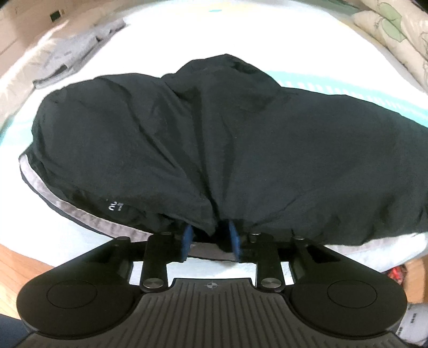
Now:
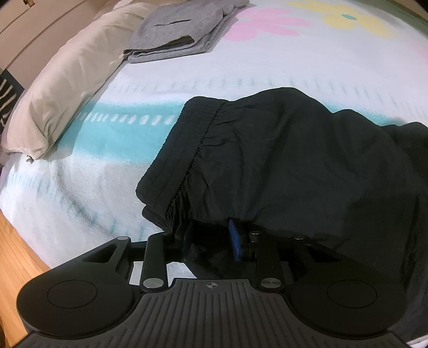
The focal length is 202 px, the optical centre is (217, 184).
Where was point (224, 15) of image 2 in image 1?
[99, 40]
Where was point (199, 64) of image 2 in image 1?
[68, 82]
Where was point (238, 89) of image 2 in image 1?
hidden
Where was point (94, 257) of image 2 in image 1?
on the gripper
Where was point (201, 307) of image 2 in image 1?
on the gripper
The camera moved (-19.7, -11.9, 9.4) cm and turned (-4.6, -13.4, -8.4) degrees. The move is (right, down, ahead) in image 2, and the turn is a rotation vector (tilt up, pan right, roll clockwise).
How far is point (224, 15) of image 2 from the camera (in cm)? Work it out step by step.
Same point in image 1: (99, 40)
Lens distortion: too large to triangulate
Estimated depth: about 34.1 cm
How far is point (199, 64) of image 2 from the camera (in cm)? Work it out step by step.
Same point in image 1: (68, 82)
Lens distortion: too large to triangulate
Estimated depth: about 28.2 cm
